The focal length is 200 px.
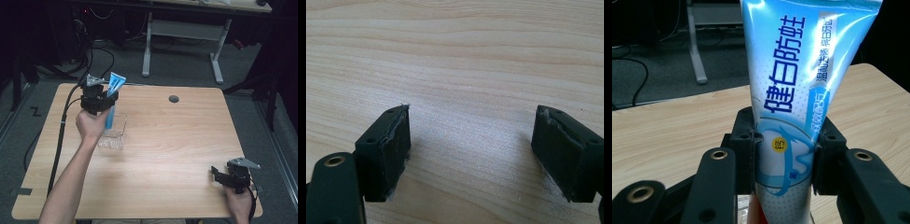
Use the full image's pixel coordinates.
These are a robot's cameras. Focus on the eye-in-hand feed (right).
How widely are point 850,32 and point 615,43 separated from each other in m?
1.919

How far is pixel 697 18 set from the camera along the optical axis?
140.7 cm

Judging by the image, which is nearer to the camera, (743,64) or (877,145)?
(877,145)

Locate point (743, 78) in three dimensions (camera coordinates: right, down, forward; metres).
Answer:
(-0.126, -0.241, 1.478)

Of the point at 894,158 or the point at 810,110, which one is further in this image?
the point at 894,158

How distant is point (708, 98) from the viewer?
40.8cm

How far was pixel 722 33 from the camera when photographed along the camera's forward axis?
6.169ft

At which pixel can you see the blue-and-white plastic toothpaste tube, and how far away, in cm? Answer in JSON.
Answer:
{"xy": [795, 93], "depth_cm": 8.0}

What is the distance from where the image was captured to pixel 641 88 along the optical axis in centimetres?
127.2

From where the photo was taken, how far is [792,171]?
0.273 feet

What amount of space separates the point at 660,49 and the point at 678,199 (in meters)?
1.788

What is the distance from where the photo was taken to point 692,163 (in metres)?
0.310

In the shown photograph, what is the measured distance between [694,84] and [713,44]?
543 mm

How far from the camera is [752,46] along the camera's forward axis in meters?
0.080

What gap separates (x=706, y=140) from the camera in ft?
1.119

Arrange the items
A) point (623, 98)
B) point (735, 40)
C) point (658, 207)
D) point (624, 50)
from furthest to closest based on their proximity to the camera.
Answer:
1. point (735, 40)
2. point (624, 50)
3. point (623, 98)
4. point (658, 207)

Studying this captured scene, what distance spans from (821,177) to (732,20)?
1.603 meters

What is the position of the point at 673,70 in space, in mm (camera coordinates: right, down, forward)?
(-630, -297, 1438)
